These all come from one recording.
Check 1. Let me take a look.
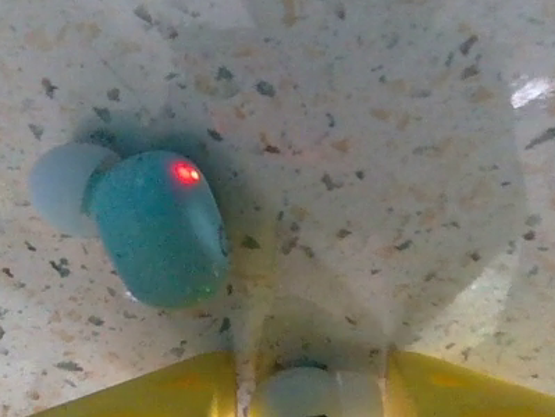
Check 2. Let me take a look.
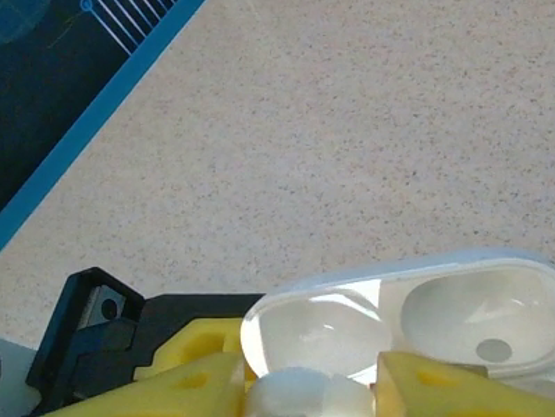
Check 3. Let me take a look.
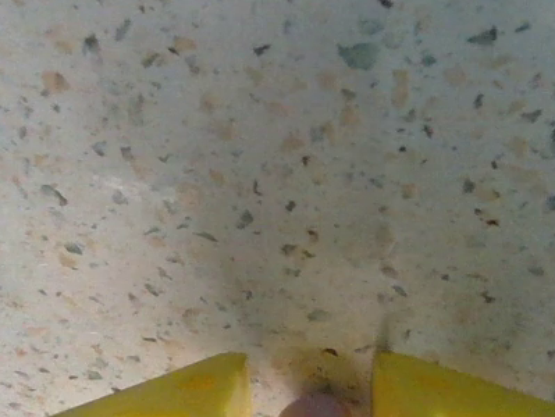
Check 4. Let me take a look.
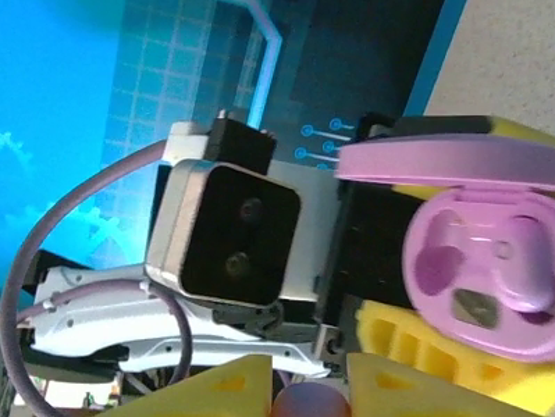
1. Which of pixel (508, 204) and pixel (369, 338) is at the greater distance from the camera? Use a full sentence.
Comparing how far pixel (508, 204) and pixel (369, 338) are from the camera, the farther is pixel (369, 338).
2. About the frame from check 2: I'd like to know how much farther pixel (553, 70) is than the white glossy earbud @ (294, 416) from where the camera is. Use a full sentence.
Pixel (553, 70) is farther from the camera than the white glossy earbud @ (294, 416) by 15.0 inches.
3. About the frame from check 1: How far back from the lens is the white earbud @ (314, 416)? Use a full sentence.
From where the picture was taken, the white earbud @ (314, 416) is about 3.3 inches away.
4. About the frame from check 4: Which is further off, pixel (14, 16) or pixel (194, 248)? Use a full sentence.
Of the pair pixel (14, 16) and pixel (194, 248), the one farther out is pixel (14, 16).
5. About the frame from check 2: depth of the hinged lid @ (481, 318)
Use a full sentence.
The range from the camera to the hinged lid @ (481, 318) is 3.4 inches.
